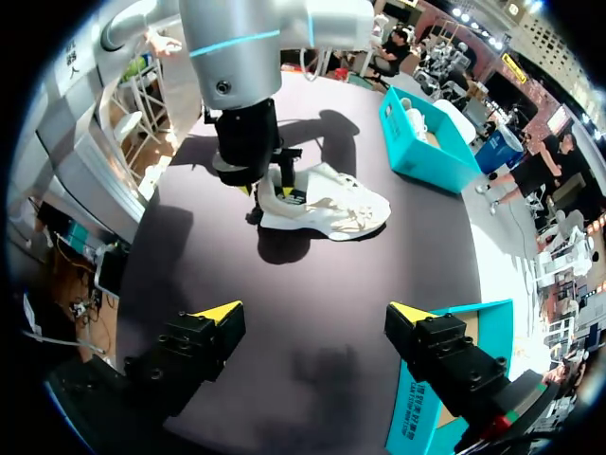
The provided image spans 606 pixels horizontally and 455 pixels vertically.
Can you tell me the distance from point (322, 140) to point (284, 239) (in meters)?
0.331

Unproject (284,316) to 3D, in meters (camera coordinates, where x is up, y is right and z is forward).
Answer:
(-0.154, -0.059, 0.344)

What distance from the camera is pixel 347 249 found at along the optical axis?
0.423 metres

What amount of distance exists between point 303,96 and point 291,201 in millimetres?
559

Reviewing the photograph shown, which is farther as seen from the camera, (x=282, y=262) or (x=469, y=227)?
(x=469, y=227)

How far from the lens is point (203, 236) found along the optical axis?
37.0 centimetres

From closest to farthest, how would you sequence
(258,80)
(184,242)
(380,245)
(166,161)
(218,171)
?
(258,80) → (218,171) → (184,242) → (380,245) → (166,161)

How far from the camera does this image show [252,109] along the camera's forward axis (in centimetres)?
18.6

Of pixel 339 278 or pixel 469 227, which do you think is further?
pixel 469 227

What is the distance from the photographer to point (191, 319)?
0.240 feet

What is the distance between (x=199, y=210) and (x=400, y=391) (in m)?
0.593

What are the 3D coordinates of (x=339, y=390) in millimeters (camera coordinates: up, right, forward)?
(-306, 45, 299)

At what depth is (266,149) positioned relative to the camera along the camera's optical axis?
219 mm

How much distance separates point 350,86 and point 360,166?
0.577 metres

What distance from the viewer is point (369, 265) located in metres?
0.418

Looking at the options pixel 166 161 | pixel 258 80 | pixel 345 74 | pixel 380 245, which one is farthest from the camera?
pixel 345 74

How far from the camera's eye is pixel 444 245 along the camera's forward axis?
0.486 metres

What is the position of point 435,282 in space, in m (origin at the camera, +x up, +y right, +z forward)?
(-0.127, 0.301, 0.432)

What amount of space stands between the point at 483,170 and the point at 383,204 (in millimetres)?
3267

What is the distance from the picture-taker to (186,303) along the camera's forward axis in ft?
1.013

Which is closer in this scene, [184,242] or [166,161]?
[184,242]

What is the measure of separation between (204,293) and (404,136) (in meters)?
0.626

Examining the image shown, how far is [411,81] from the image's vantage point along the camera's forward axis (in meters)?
3.313
